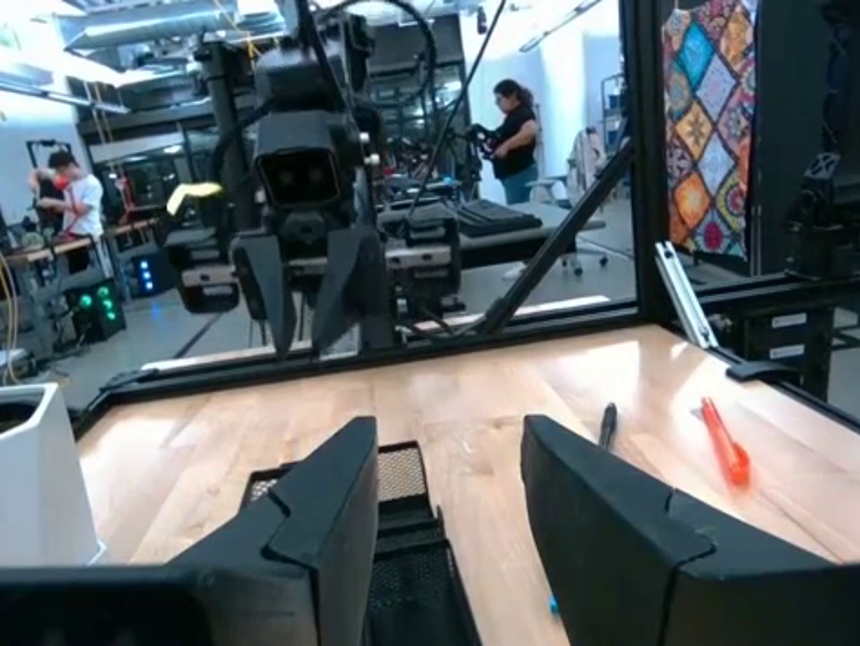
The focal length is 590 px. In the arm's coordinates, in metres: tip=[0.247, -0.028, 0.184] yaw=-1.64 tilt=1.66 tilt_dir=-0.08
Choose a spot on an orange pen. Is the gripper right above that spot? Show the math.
Orange pen: at (730, 452)
Where the gripper would land: below the picture
Gap right in the picture ≈ 0.217 m
Gap up in the picture ≈ 0.298 m
Picture right, in the arm's axes = (cos(yaw), sin(yaw)) = (cos(-1.64), sin(-1.64)) = (-0.069, -0.998)
Picture up, in the arm's axes = (-sin(yaw), cos(yaw)) = (0.998, -0.069)
Move = gap right · picture right + gap up · picture up = 0.217 · (-0.069, -0.998) + 0.298 · (0.998, -0.069) = (0.282, -0.237) m
Target = tip + move = (0.247, -0.028) + (0.282, -0.237) = (0.529, -0.265) m
Distance to move = √(0.282² + (-0.237)²) = 0.368 m
Lined up (within 0.02 m)? 0.368 ≥ 0.02, so no
